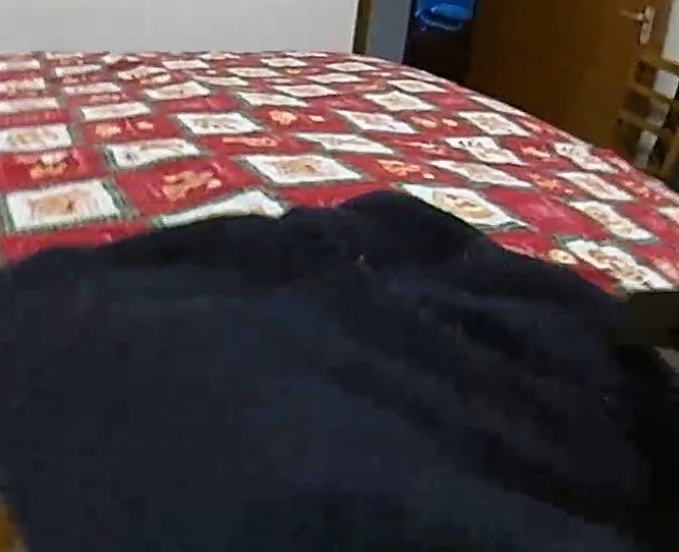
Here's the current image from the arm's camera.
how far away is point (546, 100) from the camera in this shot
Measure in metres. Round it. Estimated at 2.55 m.
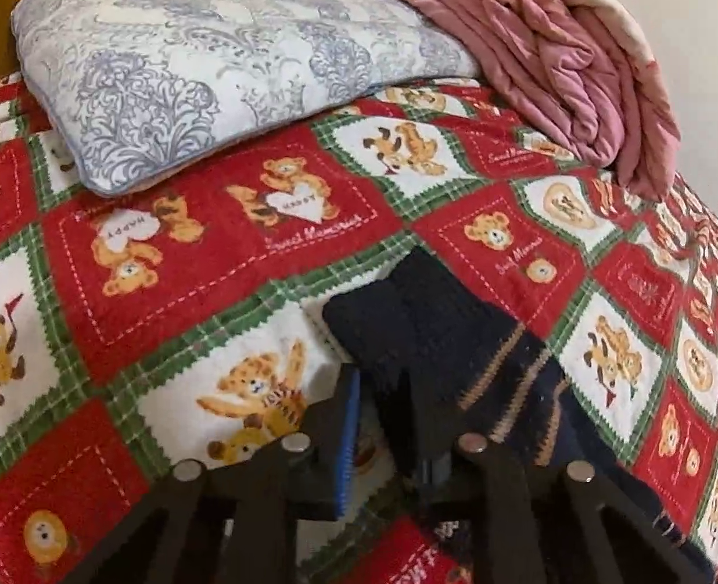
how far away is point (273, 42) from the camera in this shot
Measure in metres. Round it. Estimated at 0.17 m.
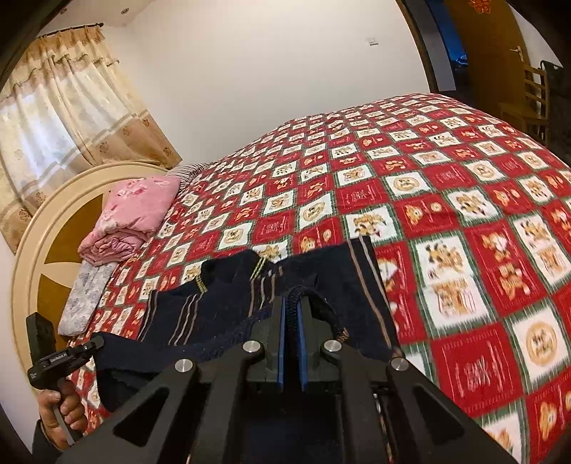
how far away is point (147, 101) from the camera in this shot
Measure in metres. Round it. Estimated at 1.36 m.
